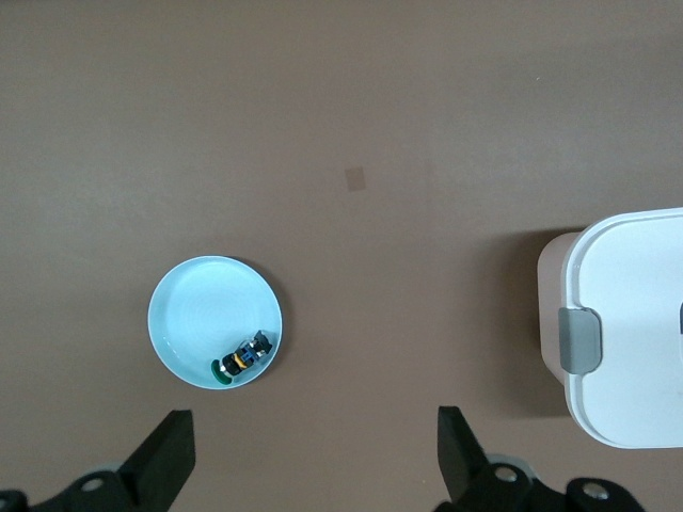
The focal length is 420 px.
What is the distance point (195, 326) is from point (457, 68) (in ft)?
1.615

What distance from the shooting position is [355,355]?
1.868 ft

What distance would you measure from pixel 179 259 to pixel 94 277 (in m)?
0.128

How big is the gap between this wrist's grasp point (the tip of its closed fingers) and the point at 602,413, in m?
0.369

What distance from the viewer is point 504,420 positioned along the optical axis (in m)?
0.565

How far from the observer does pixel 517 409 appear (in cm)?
56.3

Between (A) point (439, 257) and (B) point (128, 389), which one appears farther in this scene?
(B) point (128, 389)

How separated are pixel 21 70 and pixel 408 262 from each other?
585 mm

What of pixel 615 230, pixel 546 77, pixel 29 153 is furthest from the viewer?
pixel 29 153

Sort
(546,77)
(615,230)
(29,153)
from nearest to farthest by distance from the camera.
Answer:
1. (615,230)
2. (546,77)
3. (29,153)

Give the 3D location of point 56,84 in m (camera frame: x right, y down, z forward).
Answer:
(-0.393, -0.240, 0.558)

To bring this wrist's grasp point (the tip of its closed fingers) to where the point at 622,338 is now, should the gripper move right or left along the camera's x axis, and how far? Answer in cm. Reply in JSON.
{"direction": "right", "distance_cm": 27.8}

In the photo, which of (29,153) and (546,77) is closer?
(546,77)

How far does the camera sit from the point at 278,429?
0.585 m

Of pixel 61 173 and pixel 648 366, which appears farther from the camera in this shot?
pixel 61 173

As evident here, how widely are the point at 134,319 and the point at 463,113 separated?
53.0cm

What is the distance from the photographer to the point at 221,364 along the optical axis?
550 millimetres

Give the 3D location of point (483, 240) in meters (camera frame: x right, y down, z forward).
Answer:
(0.183, -0.027, 0.545)

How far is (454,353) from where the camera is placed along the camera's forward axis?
1.842 ft

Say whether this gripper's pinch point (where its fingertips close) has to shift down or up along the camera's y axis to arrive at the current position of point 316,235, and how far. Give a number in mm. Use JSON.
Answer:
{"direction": "up", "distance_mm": 97}

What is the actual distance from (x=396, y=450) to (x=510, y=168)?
41.5 centimetres

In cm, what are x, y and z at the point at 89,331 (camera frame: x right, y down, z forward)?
(-36.7, 10.1, 58.8)

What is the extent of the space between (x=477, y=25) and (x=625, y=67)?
0.194m

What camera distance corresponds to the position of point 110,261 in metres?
0.577

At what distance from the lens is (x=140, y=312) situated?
0.582 meters

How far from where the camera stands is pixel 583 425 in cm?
41.5

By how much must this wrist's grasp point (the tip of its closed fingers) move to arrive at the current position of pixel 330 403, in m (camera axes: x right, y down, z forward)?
(-0.010, 0.138, 0.413)
